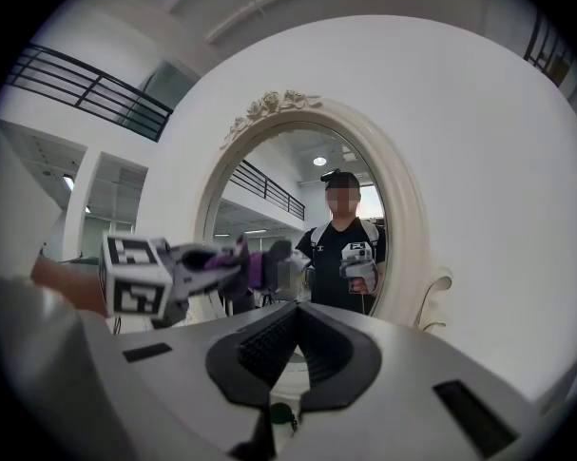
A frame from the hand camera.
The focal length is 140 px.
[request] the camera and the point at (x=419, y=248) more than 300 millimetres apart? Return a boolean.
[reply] false
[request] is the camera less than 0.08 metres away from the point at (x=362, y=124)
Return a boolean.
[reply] false
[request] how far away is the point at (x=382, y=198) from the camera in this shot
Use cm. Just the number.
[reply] 18.2
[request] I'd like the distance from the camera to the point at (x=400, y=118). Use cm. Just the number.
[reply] 15.9
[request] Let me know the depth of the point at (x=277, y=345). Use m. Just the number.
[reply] 0.076
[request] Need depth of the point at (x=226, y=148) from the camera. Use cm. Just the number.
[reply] 36.3
